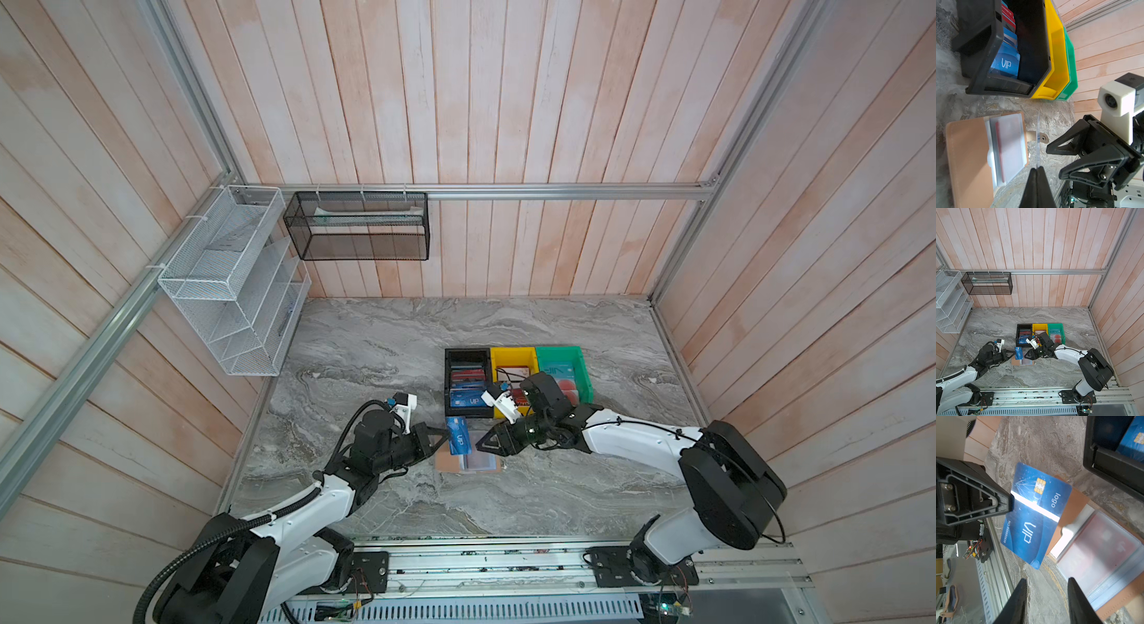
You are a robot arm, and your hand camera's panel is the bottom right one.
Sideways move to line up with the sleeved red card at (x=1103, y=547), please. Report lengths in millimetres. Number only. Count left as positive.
-70
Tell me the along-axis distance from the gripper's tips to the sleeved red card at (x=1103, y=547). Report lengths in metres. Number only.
0.046
